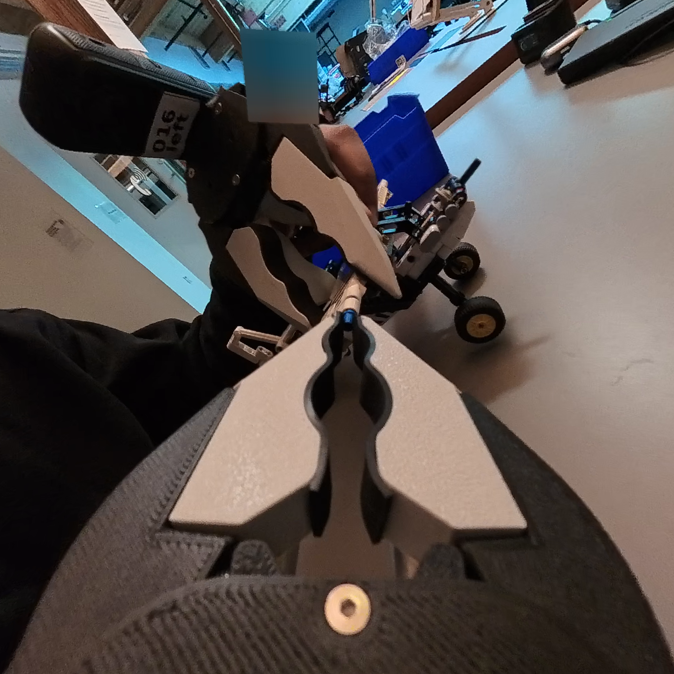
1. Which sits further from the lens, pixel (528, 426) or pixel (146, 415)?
pixel (146, 415)
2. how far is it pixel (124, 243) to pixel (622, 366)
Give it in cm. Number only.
458.5
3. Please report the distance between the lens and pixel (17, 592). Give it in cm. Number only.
24.9
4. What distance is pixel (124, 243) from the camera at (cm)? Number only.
400.7
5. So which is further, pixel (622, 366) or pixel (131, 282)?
pixel (131, 282)
